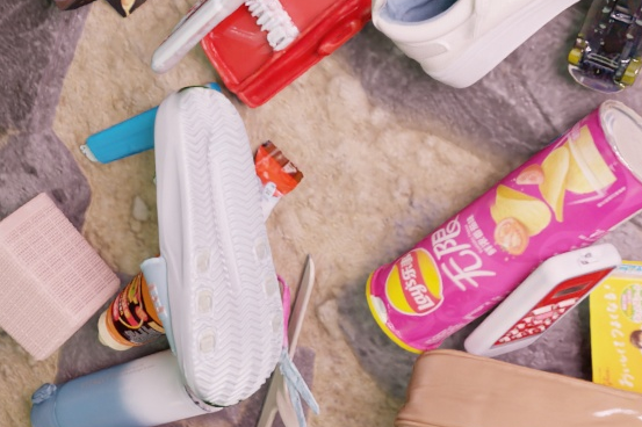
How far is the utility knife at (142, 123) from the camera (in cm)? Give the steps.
Edges: (81, 152), (222, 88)
Physical span across the view ~ 12.5 cm
Apparent span = sqrt((222 - 81)**2 + (152 - 88)**2) = 155 px
Focal length ~ 1070 px
Depth = focal length * physical span / apparent span = 1070 * 12.5 / 155 = 86.3 cm
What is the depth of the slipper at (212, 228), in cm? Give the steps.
Edges: (198, 86), (234, 404)
Physical span across the view ~ 24.0 cm
Apparent span = sqrt((234 - 198)**2 + (404 - 86)**2) = 320 px
Depth = focal length * physical span / apparent span = 1070 * 24.0 / 320 = 80.2 cm
